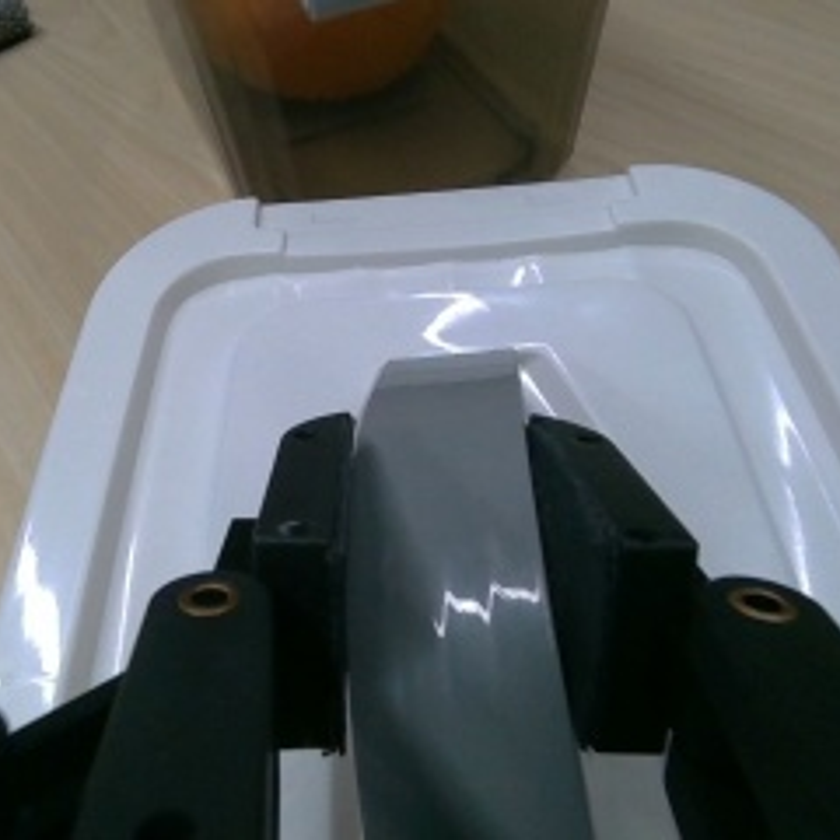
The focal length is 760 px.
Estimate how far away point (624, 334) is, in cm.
16.1
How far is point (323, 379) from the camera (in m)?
0.152
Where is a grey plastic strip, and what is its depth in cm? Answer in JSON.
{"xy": [460, 712], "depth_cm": 6.9}
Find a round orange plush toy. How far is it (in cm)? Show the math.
Position in the image: (299, 57)
Endpoints: (208, 50), (425, 50)
Size in pixels = 425 − 208 = 217 px
Physical size ≈ 6.3 cm
Distance from the camera = focal length × physical size / size in pixels = 760 × 6.3 / 217 = 22.1 cm
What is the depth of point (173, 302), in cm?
17.2
